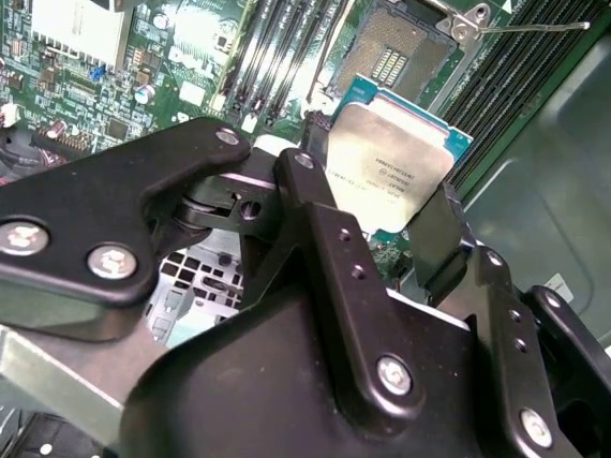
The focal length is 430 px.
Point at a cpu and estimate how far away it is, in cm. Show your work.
Location: (391, 159)
Opposite edges: (331, 133), (433, 192)
Size in the image = √((433 − 331)² + (192 − 133)²) = 118 px
Physical size ≈ 4.2 cm
Distance = focal length × physical size / size in the image = 430 × 4.2 / 118 = 15.3 cm
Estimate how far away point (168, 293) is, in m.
0.304
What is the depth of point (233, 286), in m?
0.335
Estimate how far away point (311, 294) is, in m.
0.078
